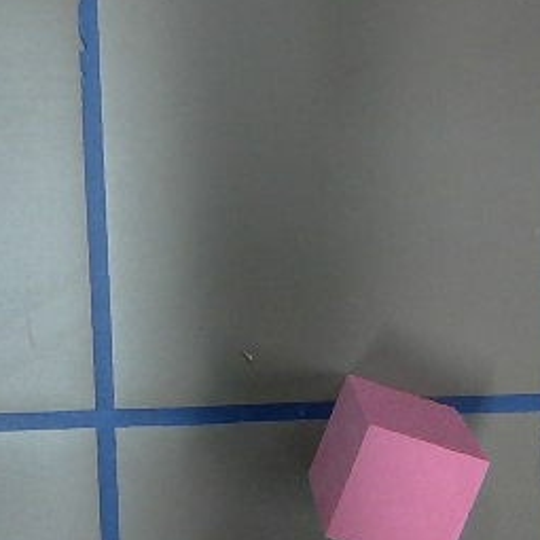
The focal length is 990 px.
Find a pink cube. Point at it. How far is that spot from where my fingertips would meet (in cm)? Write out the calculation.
Where the fingertips would meet: at (246, 376), depth ≈ 15.9 cm
Pink cube: at (401, 466), depth ≈ 45.2 cm
Forward = object depth − fingertip depth = 45.2 − 15.9 = 29.3 cm
Right of the fingertips ≈ 9.1 cm
Down from the fingertips ≈ 11.2 cm
Total distance = √(forward² + right² + down²) = √(29.3² + 9.1² + 11.2²) = 32.7 cm
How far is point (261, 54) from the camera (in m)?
0.486
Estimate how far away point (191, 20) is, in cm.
48.4
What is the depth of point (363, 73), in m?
0.487
